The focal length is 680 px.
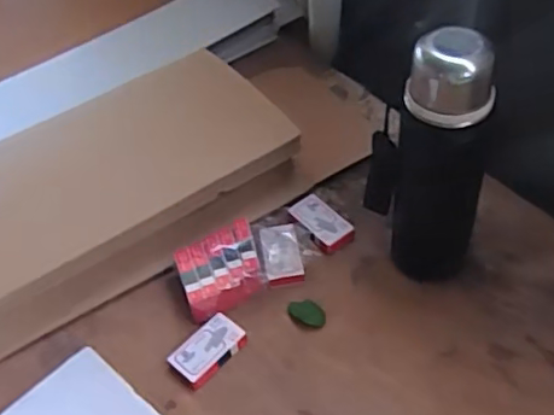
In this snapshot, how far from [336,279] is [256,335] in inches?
4.01

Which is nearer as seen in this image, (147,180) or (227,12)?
(147,180)

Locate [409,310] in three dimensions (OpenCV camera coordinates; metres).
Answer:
(0.129, 0.100, 0.659)

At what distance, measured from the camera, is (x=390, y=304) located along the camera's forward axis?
0.665m

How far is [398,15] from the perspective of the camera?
32.41 inches

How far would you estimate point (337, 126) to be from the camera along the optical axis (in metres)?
0.849

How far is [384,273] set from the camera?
27.21 inches

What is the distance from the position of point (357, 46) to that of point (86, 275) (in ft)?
1.522

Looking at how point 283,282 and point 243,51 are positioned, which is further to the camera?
point 243,51

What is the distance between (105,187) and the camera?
70.0cm

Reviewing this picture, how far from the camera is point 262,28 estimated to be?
0.940 metres

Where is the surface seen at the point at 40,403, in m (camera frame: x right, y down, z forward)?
(-0.213, 0.177, 0.622)

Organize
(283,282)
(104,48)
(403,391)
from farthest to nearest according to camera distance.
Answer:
1. (104,48)
2. (283,282)
3. (403,391)

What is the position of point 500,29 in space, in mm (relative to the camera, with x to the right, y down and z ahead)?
(232, -185, 706)

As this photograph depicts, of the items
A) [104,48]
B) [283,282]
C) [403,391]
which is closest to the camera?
[403,391]

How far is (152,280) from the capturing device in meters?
0.702

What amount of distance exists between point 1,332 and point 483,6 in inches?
22.78

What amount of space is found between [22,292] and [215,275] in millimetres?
180

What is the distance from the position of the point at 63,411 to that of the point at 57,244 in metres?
0.160

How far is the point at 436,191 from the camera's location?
73.6 cm

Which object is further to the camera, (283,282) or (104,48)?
(104,48)

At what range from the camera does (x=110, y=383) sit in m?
0.631

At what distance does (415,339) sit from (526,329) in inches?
4.18
